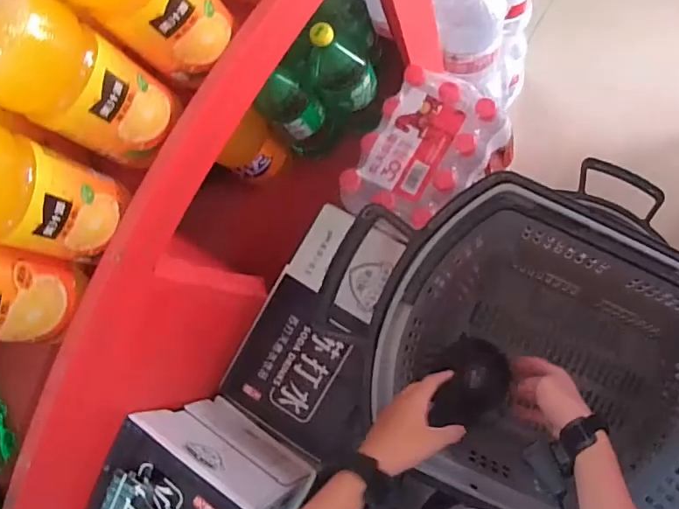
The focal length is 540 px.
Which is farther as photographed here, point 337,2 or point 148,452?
point 337,2

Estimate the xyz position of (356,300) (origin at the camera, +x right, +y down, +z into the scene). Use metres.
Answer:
(0.024, 0.064, 0.754)

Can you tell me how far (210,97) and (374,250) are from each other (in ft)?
1.234

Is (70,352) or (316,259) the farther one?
(316,259)

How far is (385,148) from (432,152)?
67 millimetres

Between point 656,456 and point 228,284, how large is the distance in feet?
2.238

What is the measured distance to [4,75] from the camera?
319mm

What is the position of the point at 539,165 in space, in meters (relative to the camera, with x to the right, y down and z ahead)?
(0.490, -0.221, 1.250)

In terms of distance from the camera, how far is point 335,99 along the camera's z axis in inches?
30.24

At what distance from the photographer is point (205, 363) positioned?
2.298 ft

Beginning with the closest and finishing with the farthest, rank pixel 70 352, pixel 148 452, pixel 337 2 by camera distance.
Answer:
1. pixel 70 352
2. pixel 148 452
3. pixel 337 2

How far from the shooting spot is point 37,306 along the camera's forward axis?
1.342ft

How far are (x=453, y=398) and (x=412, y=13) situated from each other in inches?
20.88

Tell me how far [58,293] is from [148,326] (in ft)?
0.424

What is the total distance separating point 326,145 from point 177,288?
1.400ft

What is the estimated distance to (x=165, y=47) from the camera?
41.1 centimetres

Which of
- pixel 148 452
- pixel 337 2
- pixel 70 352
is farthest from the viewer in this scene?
pixel 337 2

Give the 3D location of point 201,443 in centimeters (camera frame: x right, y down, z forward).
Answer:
(-17.4, 23.2, 62.3)

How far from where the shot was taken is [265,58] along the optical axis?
47.6 cm

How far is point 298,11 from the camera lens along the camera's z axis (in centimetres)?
47.7

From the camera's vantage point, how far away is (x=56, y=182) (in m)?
0.375

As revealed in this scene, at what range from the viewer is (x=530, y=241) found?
702 mm
